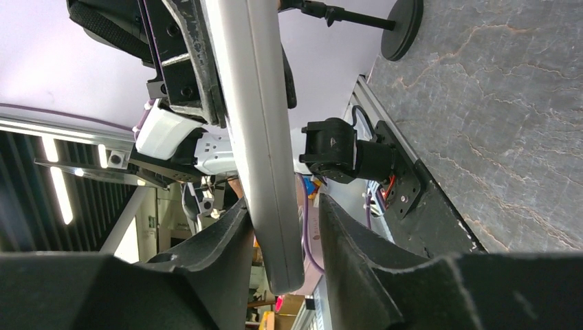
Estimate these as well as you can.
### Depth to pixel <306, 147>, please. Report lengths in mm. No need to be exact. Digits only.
445

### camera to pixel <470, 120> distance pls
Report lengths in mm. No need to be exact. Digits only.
337

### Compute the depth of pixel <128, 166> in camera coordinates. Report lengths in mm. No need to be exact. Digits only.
806

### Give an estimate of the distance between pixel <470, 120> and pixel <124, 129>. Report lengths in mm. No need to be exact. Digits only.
787

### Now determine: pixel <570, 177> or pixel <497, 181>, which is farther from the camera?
pixel <497, 181>

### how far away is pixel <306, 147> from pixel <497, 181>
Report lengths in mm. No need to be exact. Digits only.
240

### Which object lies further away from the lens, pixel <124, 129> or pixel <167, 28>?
pixel <124, 129>

